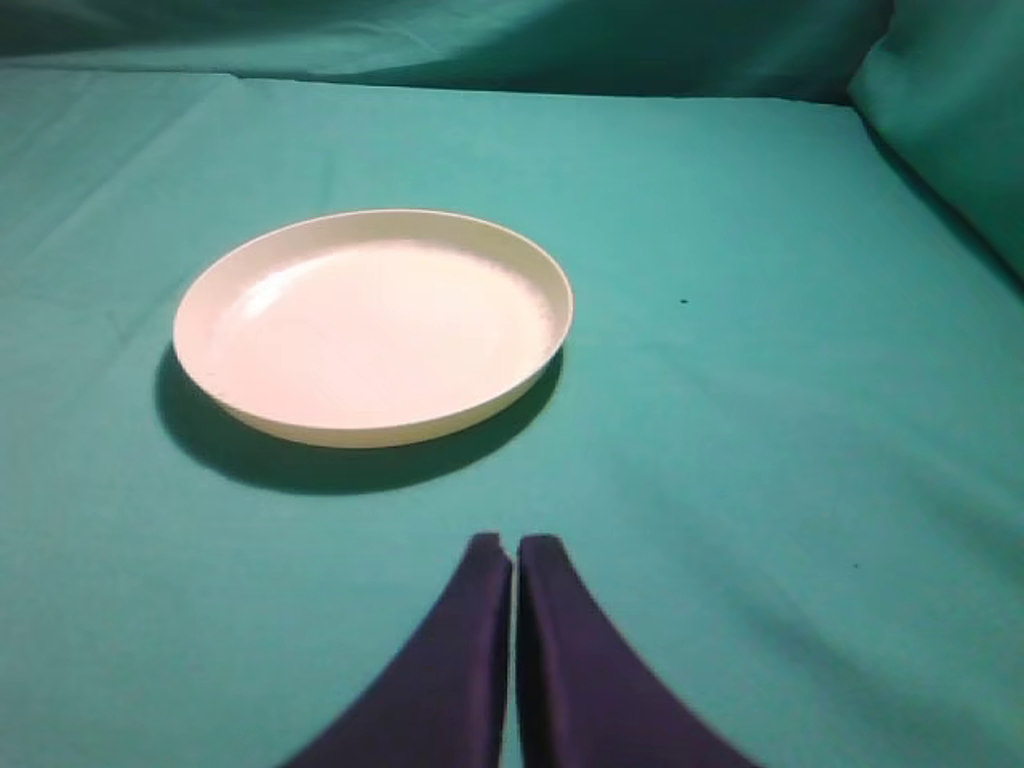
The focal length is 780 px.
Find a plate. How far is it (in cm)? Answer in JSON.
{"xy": [372, 325], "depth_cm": 38.5}
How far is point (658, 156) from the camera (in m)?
0.557
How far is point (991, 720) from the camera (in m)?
0.233
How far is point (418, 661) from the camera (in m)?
0.080
